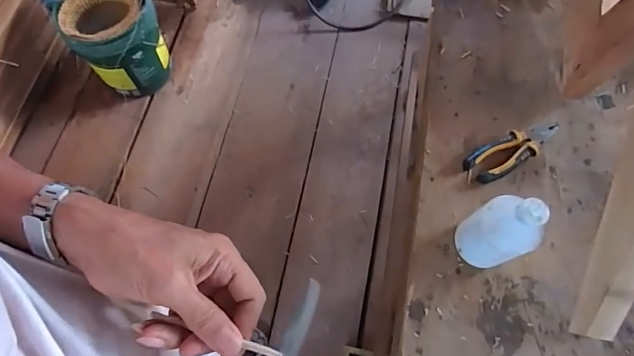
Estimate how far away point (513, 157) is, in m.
0.648
